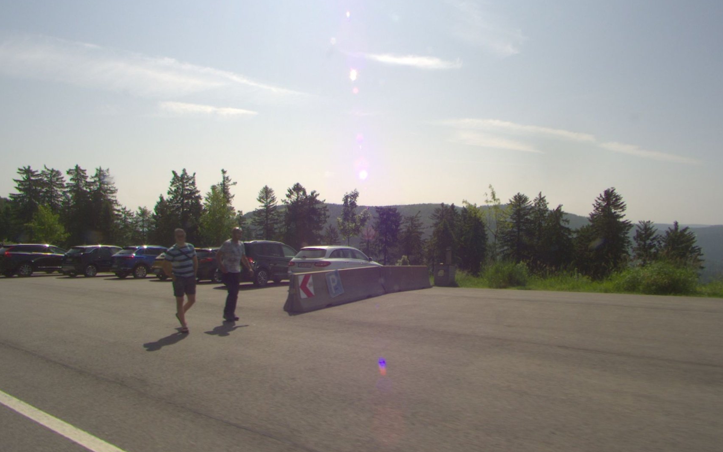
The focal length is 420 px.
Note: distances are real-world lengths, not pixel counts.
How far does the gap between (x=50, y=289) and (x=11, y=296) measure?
1778 millimetres

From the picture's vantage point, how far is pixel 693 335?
669 cm

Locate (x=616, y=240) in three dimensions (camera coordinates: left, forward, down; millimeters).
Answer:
(-47011, 76374, 2491)

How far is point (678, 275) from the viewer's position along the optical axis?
13.3 m

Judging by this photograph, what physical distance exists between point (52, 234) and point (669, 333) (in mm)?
36801

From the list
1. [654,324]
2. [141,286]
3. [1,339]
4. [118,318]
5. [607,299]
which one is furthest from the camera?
[141,286]

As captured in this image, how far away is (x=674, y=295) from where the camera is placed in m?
13.0

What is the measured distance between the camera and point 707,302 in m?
10.9

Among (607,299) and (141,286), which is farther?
(141,286)

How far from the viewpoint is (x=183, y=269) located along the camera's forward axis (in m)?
7.29

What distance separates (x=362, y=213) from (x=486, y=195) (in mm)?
6084

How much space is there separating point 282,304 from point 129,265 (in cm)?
1299

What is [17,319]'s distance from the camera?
8.56m

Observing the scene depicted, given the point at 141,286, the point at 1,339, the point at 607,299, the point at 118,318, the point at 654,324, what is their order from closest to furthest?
1. the point at 1,339
2. the point at 654,324
3. the point at 118,318
4. the point at 607,299
5. the point at 141,286

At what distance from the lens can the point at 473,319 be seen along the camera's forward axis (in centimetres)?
823

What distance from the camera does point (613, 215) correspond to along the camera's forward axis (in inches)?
2952

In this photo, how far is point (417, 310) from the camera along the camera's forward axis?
9.39 metres

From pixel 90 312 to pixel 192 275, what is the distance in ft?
12.0

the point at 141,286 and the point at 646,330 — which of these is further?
the point at 141,286

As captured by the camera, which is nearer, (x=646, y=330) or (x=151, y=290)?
(x=646, y=330)

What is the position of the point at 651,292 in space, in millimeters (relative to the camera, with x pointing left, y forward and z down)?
(-9359, 13312, 2050)

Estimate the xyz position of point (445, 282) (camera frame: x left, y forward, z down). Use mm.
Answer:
(-3377, 16695, 2195)

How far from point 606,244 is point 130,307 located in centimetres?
8074
